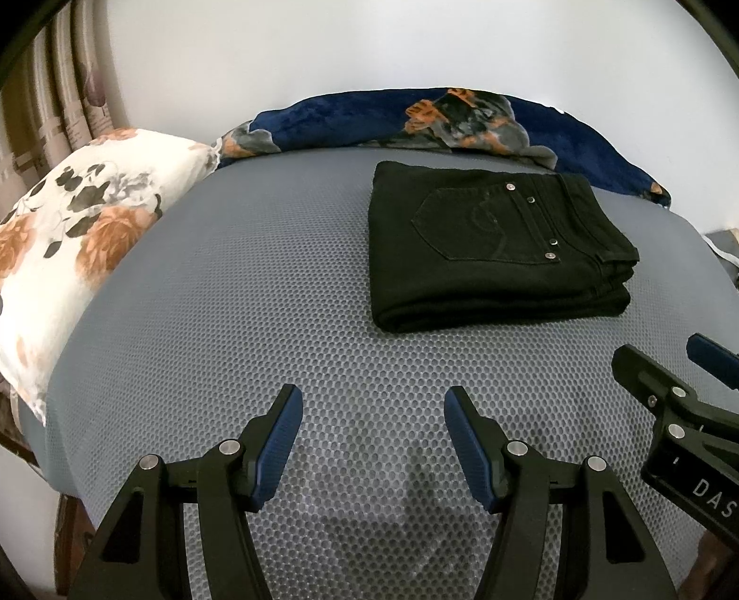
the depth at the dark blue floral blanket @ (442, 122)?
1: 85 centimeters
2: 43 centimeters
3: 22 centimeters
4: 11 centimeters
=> 2
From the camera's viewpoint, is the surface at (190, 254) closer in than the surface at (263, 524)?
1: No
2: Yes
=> 1
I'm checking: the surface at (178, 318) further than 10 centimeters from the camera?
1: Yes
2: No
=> 1
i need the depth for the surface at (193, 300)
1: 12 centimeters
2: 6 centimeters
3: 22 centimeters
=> 3
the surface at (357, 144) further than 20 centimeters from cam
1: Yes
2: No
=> 1
